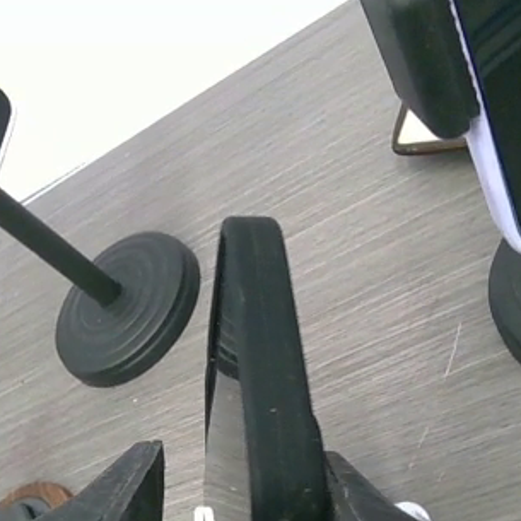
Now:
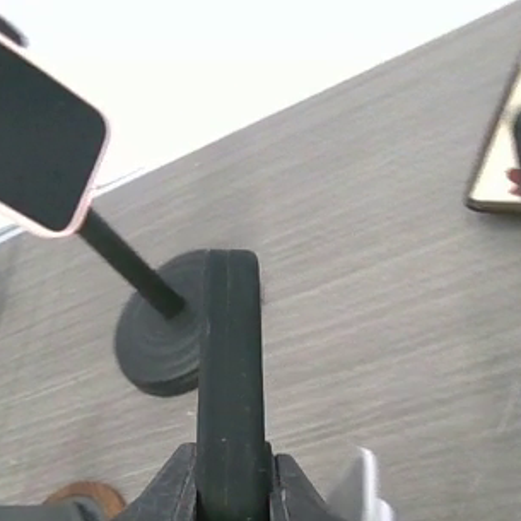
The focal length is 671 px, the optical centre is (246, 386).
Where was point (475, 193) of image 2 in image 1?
[402, 137]
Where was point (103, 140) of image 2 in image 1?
[8, 119]
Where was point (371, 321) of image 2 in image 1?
[310, 283]
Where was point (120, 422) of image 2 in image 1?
[67, 419]
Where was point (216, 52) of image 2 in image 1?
[138, 36]
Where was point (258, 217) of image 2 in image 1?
[193, 195]
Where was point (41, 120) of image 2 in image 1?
out of view
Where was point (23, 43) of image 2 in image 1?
out of view
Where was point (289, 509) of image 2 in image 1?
on the gripper
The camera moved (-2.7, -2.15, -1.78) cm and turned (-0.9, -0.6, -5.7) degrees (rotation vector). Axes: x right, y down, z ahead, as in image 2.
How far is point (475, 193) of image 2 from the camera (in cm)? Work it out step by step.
Same point in image 1: (402, 137)
Lens distortion: small
Corrected for the turn = (402, 137) rotated by (0.9, 0.6, 5.7) degrees = (435, 142)
Disparity in y = 142 - 193 = -51 px
Pixels from centre = 142 - 386 = -244 px
Depth = (focal length * move down - pixels from centre * move ahead) / disparity = (671 * (-2.15) - (-244) * (-1.78)) / (-51) = (-1442.65 - 434.32) / (-51) = -1876.97 / (-51) = 36.8 cm
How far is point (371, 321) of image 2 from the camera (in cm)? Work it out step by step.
Same point in image 1: (310, 283)
Lens distortion: small
Corrected for the turn = (310, 283) rotated by (0.9, 0.6, 5.7) degrees = (328, 279)
Disparity in x = 328 - 371 = -43 px
Pixels from centre = 328 - 246 = 82 px
Depth = (focal length * move right - pixels from centre * move ahead) / disparity = (671 * (-2.7) - 82 * (-1.78)) / (-43) = (-1811.7 - (-145.96)) / (-43) = -1665.74 / (-43) = 38.7 cm
